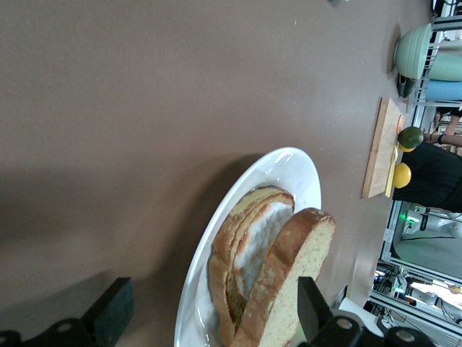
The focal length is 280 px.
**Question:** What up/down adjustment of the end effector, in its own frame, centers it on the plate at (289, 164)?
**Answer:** up by 6.5 cm

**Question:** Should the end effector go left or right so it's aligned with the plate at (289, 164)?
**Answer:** right

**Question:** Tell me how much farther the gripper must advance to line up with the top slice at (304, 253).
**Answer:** 4.2 cm

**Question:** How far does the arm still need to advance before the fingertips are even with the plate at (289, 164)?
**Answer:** 9.6 cm

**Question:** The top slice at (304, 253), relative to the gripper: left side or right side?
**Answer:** right

